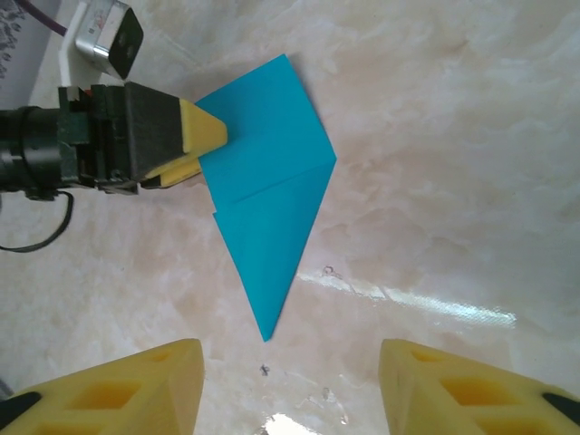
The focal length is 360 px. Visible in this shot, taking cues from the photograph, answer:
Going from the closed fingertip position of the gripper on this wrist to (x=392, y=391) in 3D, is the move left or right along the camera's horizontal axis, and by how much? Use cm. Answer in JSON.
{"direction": "right", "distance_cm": 2.3}

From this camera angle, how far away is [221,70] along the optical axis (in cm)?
33.0

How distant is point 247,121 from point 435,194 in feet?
0.471

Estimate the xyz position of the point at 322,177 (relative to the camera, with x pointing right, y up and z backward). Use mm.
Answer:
(21, 30, -238)

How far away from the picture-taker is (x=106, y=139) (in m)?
0.207

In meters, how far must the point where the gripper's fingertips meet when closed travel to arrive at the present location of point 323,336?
0.126

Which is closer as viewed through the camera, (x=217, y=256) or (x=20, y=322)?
(x=217, y=256)

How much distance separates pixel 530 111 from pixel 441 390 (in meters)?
0.170

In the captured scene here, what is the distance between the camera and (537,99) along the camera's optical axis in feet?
0.581

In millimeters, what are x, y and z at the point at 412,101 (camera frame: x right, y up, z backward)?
(74, 72, -215)

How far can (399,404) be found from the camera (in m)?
0.078

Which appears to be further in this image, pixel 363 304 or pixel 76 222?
pixel 76 222

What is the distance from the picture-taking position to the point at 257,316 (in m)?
0.243

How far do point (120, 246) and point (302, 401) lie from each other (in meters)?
0.245

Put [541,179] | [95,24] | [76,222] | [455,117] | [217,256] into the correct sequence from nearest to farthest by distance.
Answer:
1. [541,179]
2. [455,117]
3. [95,24]
4. [217,256]
5. [76,222]

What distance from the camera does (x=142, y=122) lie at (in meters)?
0.204

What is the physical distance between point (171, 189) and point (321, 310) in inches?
7.52

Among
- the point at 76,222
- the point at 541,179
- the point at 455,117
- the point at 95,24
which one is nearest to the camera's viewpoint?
the point at 541,179

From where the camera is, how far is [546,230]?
16.3 centimetres

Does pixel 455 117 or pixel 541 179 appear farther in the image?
pixel 455 117

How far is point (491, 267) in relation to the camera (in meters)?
0.172

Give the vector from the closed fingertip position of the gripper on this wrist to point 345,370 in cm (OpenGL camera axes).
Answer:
(3.1, -4.9, -10.7)

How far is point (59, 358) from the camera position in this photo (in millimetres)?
377

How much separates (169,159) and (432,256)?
0.158m

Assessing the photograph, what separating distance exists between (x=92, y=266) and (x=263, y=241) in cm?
23.5

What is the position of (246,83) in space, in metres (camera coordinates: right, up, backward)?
(-0.034, 0.105, -0.270)

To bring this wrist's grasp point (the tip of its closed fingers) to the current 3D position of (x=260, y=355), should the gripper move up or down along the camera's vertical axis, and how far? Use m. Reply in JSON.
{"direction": "down", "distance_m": 0.054}
